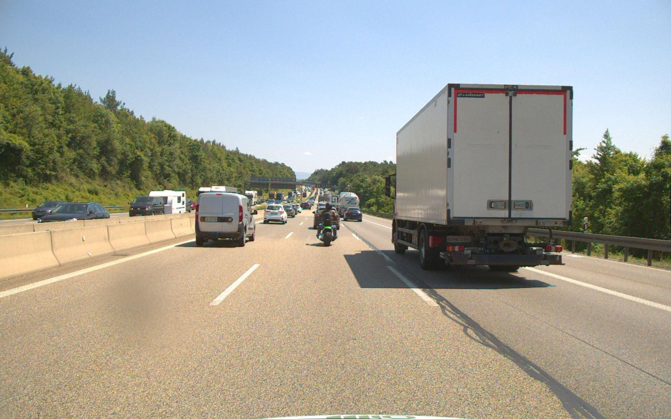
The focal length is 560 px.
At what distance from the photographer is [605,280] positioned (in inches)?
479

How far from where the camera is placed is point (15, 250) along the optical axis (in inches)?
451

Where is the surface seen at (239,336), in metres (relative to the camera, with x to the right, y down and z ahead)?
(-1.20, 1.46, 6.63)

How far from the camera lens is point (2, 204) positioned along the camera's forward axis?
5096 cm

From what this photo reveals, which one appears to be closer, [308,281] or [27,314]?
[27,314]

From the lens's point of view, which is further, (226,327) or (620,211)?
(620,211)

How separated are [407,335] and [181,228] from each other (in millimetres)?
19972

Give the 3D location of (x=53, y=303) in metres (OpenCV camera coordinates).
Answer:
(-4.36, 1.41, 8.58)

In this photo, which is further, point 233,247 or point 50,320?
point 233,247

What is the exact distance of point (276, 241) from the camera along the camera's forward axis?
23.3 m

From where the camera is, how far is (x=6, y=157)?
61267 millimetres

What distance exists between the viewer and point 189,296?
30.6ft

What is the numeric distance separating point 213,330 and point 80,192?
77291 millimetres

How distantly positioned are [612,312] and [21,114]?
72.5 meters

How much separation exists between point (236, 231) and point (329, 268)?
6.66 meters

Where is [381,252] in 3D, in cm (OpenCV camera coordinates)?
(137, 151, 1918)

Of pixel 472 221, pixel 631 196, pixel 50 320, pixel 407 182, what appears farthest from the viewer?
pixel 631 196

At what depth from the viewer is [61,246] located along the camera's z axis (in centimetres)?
1349

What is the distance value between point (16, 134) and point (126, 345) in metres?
66.6

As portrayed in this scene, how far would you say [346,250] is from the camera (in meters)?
19.6

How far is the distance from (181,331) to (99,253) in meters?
9.88

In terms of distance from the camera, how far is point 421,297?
963 cm

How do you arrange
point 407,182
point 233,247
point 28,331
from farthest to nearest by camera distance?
point 233,247 → point 407,182 → point 28,331
